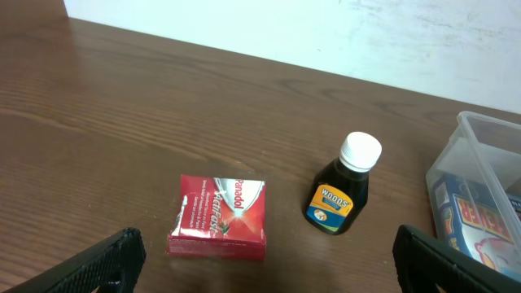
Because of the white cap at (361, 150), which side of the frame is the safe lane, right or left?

left

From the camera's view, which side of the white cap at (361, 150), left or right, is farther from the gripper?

right

